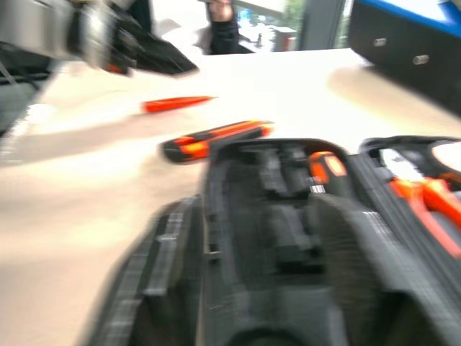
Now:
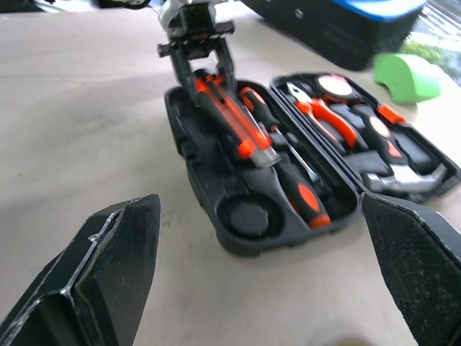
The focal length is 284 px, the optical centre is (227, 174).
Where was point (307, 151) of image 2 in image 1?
hidden
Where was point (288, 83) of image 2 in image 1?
[385, 150]
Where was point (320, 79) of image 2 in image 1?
[438, 147]
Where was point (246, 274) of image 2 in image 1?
out of view
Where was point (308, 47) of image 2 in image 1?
[428, 101]
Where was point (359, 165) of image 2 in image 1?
out of view
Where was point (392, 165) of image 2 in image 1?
out of view
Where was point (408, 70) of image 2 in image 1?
out of view
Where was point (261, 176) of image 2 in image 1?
[311, 302]
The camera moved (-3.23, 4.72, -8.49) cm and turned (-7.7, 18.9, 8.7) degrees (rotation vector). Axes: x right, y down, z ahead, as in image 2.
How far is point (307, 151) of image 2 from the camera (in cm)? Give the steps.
Match in image 1: hidden, so can't triangulate
Depth ≈ 31.1 cm
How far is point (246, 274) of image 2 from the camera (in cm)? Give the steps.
Match in image 1: out of view, so can't triangulate
Depth ≈ 22.4 cm
